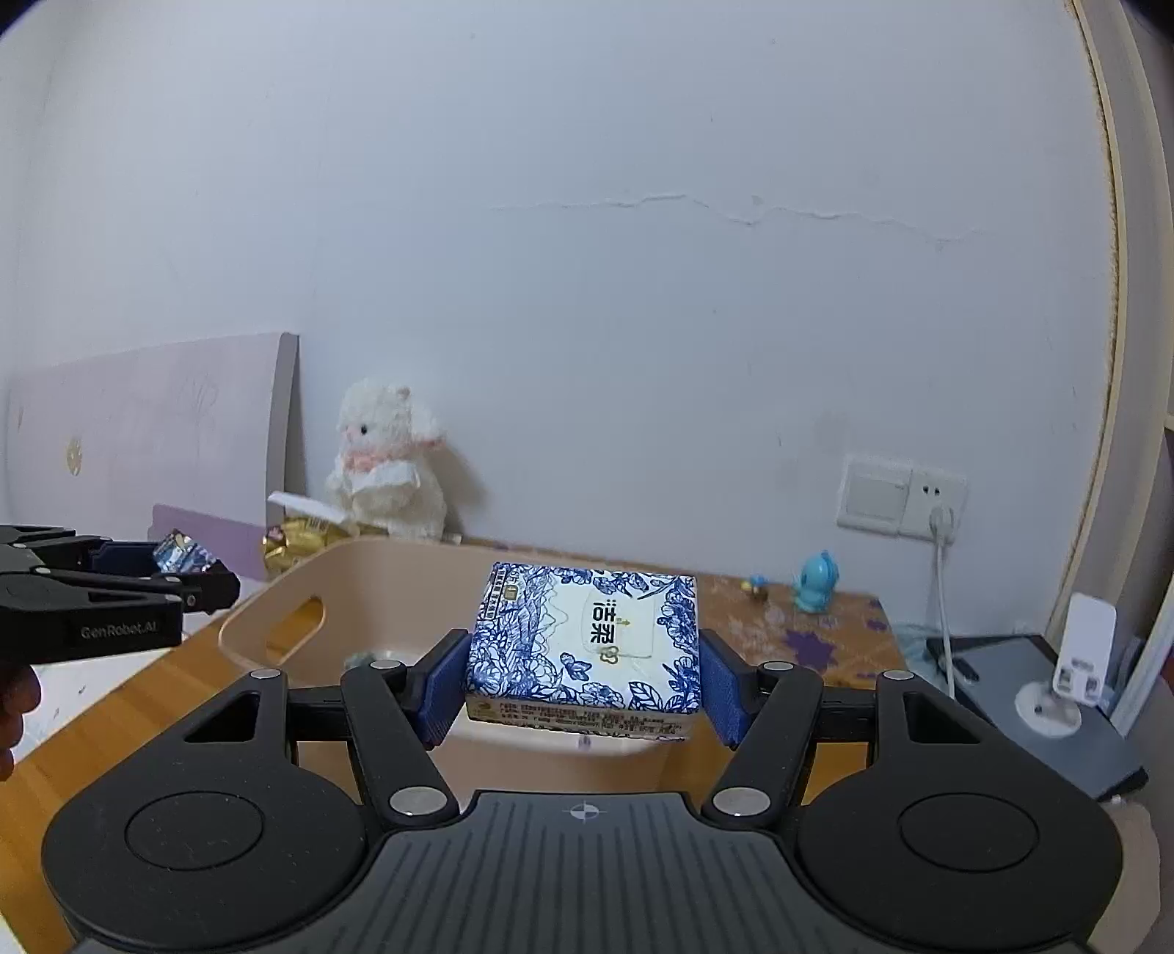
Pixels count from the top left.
The depth of the blue figurine at pixel (817, 581) is 591 millimetres.
In reality, the probably compressible blue-floral tissue pack is 55 millimetres wide.
The estimated depth of the probably compressible blue-floral tissue pack from the camera is 130 millimetres.
